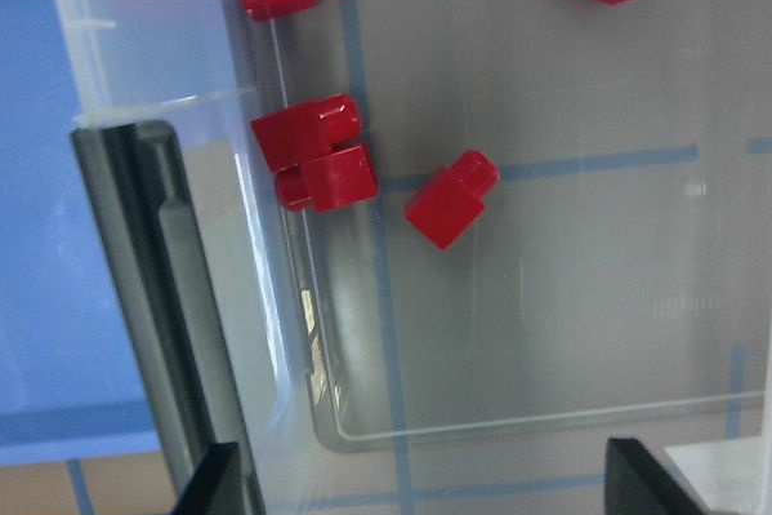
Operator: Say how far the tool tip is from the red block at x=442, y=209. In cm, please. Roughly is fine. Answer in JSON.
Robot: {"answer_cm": 20}
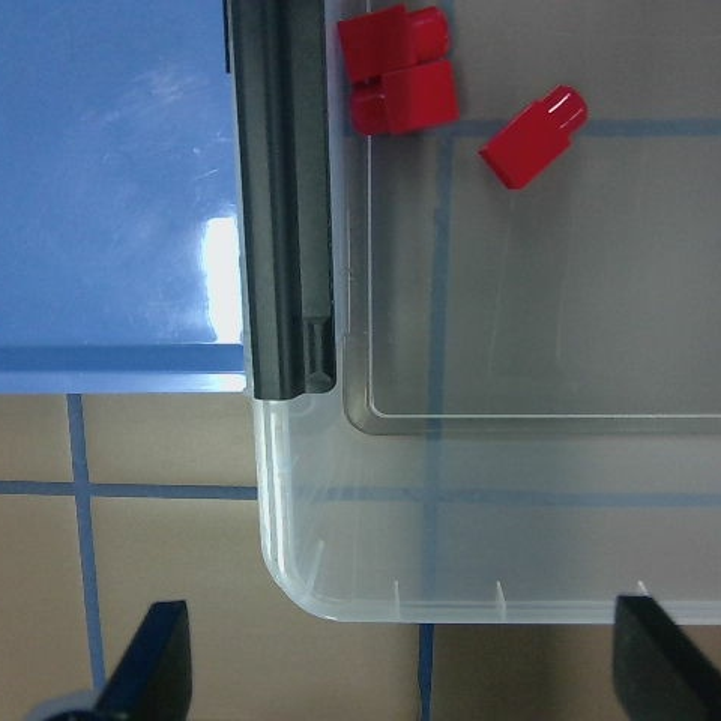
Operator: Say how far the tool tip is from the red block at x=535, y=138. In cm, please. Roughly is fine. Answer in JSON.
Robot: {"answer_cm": 29}
